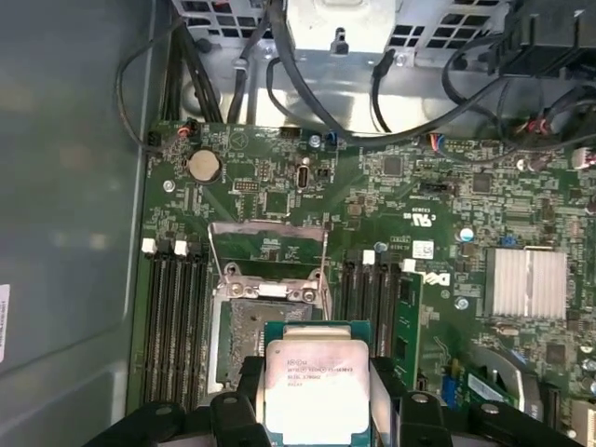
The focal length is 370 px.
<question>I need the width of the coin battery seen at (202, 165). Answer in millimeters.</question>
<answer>About 23 millimeters</answer>
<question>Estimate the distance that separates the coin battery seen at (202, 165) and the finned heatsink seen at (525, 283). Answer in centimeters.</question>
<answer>About 21.4 centimeters</answer>
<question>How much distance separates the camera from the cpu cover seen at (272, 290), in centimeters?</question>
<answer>About 22.9 centimeters</answer>
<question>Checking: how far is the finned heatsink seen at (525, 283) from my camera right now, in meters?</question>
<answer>About 0.224 meters</answer>
